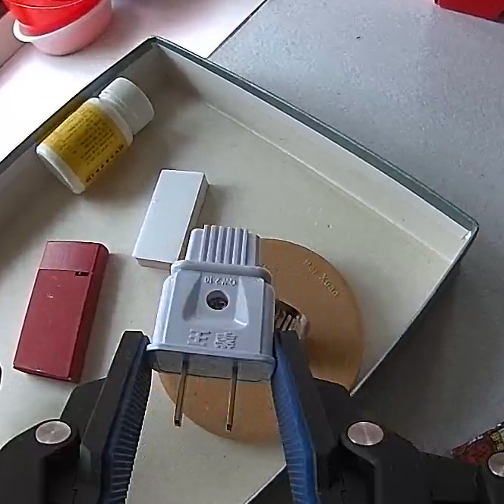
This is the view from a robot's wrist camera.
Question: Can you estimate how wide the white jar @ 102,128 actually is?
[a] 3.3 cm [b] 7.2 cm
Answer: a

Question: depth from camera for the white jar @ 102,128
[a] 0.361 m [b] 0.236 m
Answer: b

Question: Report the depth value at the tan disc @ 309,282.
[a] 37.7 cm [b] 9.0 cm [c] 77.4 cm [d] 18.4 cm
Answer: d

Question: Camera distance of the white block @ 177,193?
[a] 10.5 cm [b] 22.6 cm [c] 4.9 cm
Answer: b

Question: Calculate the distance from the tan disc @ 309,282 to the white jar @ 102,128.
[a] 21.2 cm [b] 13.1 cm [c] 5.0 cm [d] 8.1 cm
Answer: b

